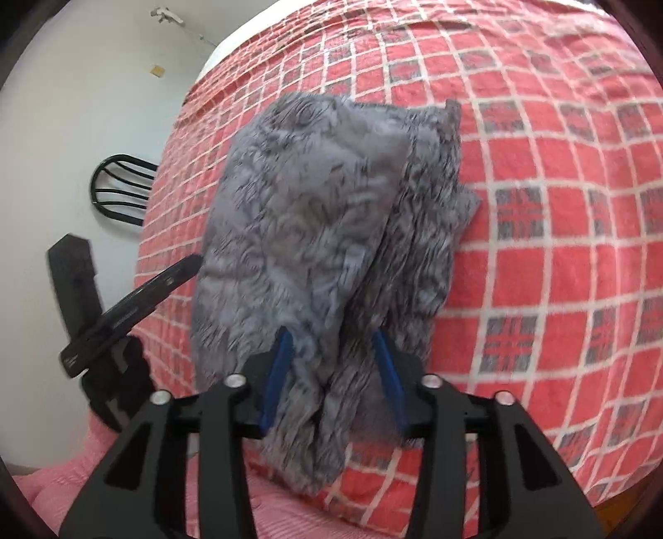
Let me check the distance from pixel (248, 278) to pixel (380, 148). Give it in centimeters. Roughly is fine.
I get 11 cm.
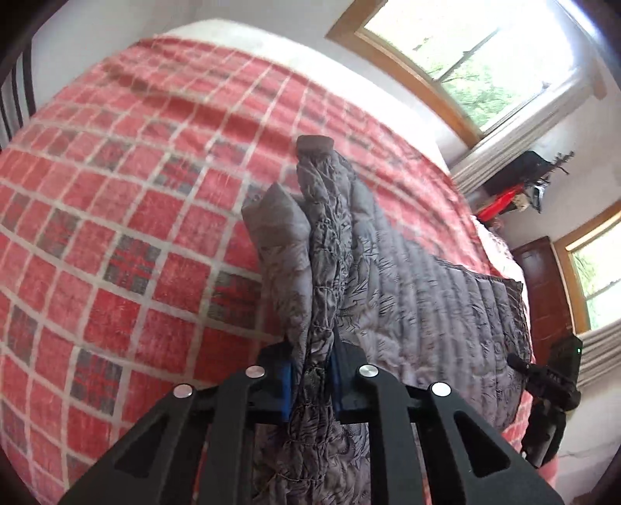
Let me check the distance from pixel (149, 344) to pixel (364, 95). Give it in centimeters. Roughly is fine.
I get 75 cm.
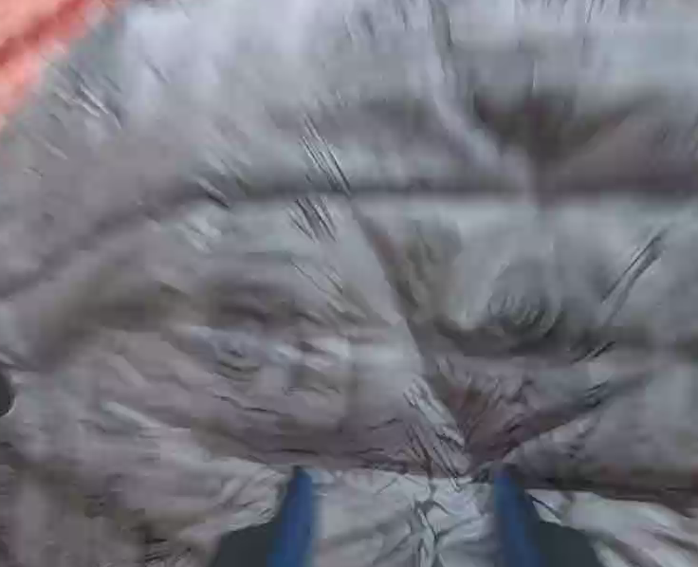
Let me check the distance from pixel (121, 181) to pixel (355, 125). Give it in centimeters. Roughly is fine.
I get 11 cm.
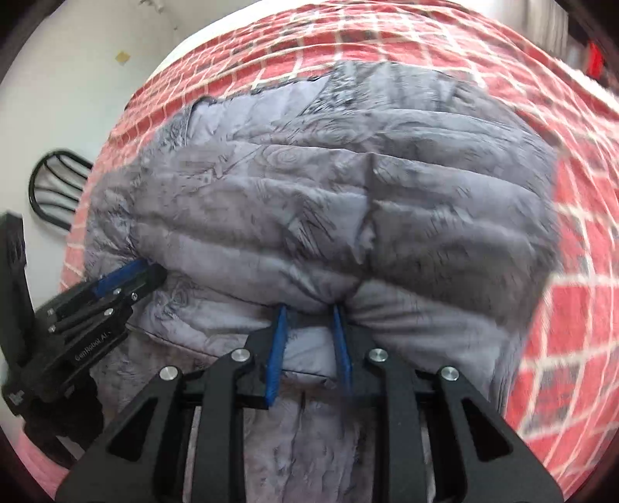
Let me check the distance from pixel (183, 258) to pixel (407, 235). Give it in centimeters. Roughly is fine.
I get 13 cm.
